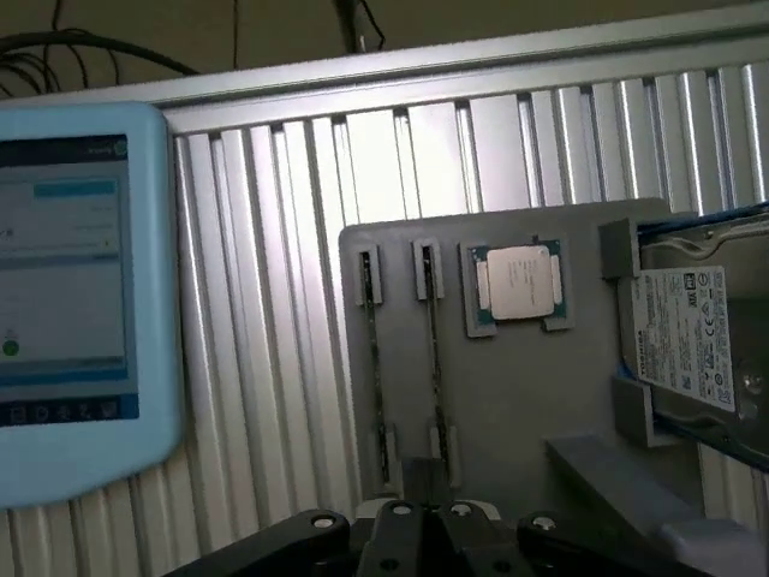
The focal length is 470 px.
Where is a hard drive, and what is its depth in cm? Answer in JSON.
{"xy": [692, 337], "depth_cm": 21.8}
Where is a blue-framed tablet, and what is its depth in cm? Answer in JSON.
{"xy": [71, 301], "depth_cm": 27.1}
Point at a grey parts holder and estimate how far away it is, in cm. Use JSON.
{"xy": [517, 398], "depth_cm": 29.5}
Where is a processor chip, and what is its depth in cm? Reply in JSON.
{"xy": [519, 283], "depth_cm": 28.1}
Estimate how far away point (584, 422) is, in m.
0.295
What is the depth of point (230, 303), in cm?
30.4
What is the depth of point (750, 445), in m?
0.189
